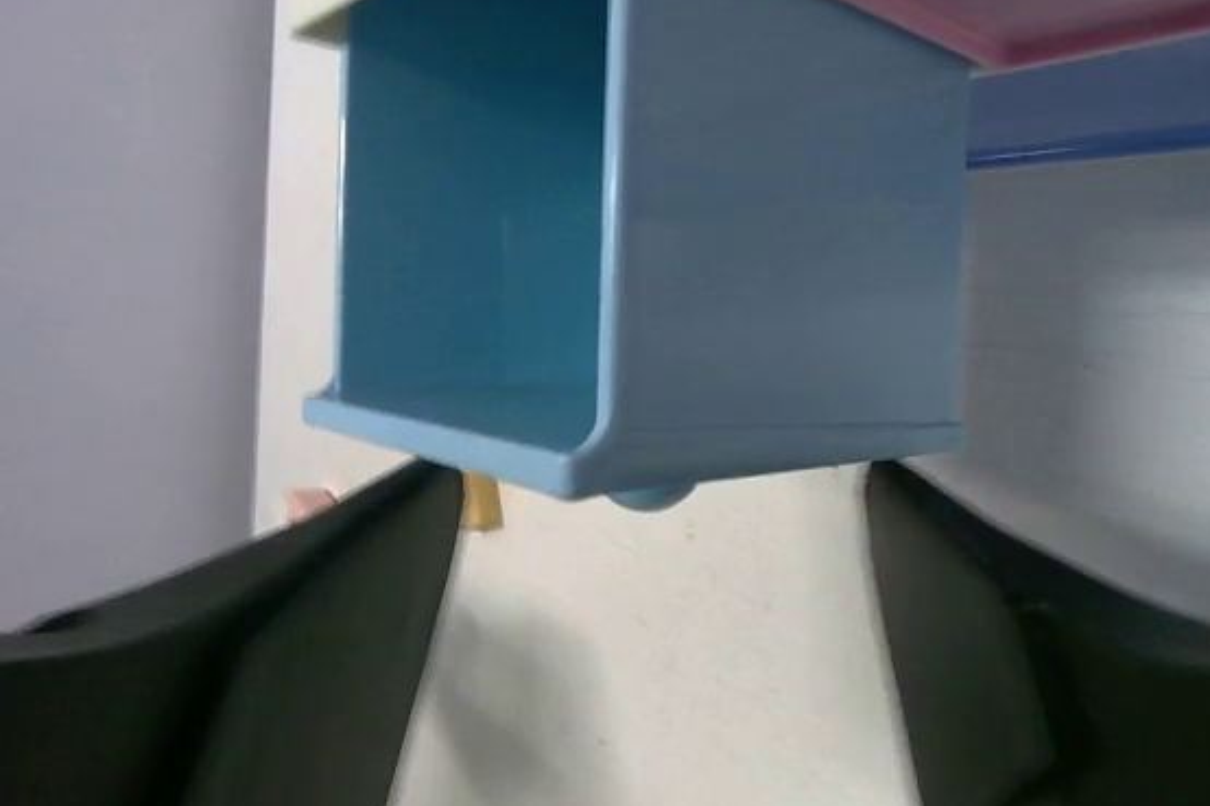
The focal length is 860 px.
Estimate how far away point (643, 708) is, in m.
0.323
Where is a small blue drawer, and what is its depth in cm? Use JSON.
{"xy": [651, 180], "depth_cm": 8.7}
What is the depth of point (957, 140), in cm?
12.8
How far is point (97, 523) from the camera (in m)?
0.661
